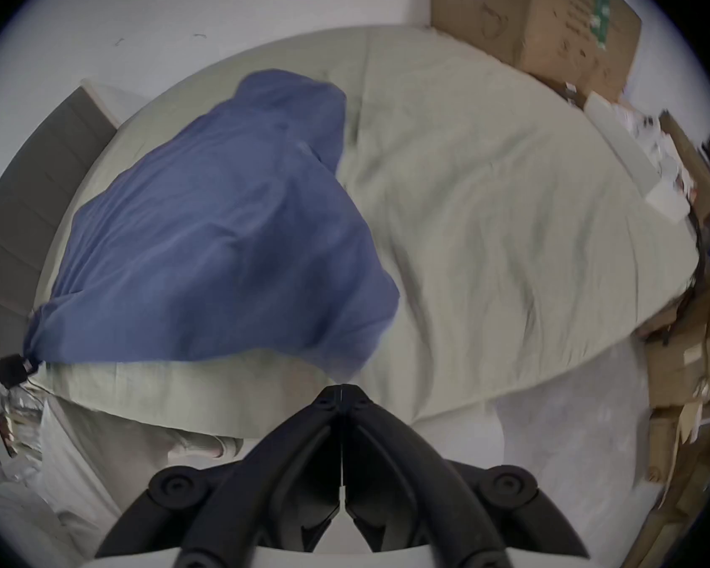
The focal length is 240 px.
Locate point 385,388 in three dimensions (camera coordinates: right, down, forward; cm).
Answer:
(2.0, 6.5, 14.0)

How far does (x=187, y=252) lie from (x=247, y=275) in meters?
0.072

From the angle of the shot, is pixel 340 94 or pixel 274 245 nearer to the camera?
pixel 274 245

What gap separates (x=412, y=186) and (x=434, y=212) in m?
0.032

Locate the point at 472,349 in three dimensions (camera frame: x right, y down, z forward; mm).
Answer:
(79, 43, 144)

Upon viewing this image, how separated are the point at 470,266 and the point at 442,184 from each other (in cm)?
8.0

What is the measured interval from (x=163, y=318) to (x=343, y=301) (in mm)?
160

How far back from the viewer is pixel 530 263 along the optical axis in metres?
0.158

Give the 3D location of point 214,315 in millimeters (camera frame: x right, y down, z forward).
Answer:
(-112, 25, 168)

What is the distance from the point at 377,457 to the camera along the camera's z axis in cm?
6.2

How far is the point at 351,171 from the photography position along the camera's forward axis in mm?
199

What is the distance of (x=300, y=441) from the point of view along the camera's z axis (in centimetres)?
6.1

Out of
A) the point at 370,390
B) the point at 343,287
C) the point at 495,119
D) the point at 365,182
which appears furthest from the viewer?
the point at 495,119

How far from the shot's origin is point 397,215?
0.178m

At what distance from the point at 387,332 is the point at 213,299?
0.454 feet

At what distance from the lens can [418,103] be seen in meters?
0.244

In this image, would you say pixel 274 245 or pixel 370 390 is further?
pixel 274 245

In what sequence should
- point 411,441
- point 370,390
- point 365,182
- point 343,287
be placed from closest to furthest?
point 411,441 → point 370,390 → point 343,287 → point 365,182

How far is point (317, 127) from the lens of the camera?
23.5cm

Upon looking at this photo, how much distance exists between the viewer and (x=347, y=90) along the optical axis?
266 mm

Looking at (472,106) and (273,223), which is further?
(472,106)

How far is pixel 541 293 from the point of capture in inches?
5.84

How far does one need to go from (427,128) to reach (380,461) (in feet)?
0.941
